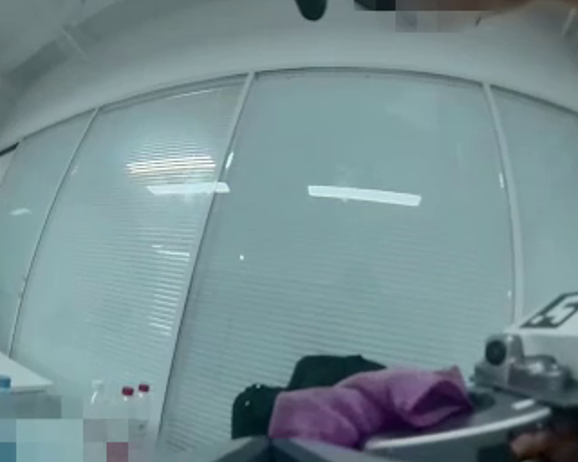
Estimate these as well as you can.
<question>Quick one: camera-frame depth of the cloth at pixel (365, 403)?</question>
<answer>Approximately 12.8 cm.</answer>
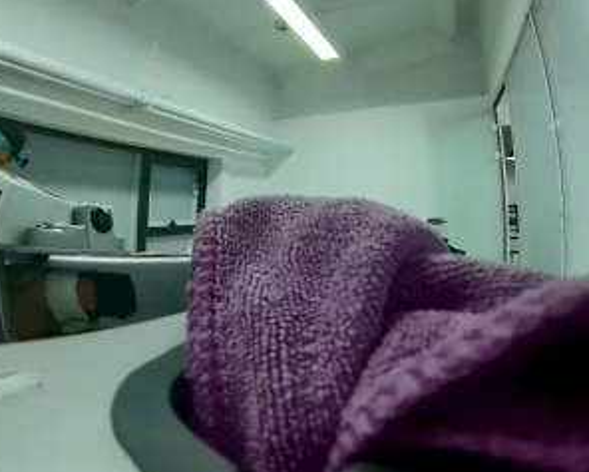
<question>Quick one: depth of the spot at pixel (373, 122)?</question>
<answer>Approximately 369.7 cm.</answer>
